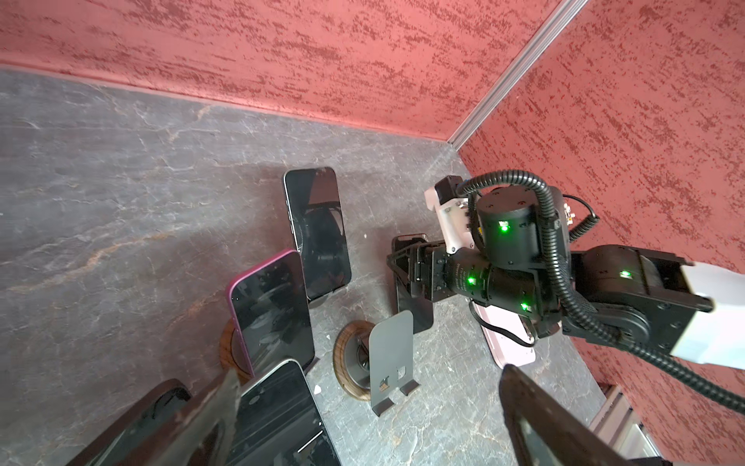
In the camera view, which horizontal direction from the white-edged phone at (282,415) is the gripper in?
Right

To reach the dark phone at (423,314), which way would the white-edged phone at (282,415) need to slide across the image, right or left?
Right

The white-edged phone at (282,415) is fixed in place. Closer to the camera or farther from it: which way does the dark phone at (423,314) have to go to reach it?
Closer

